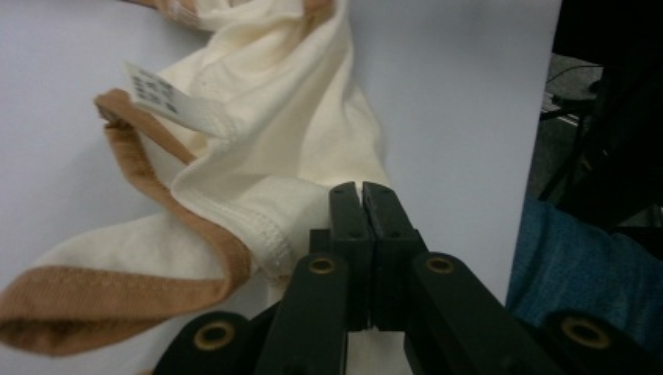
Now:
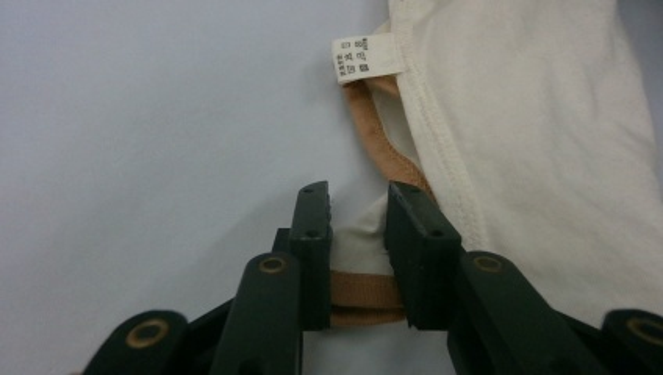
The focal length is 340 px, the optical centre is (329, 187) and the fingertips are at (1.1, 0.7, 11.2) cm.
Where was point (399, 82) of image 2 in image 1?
[210, 143]
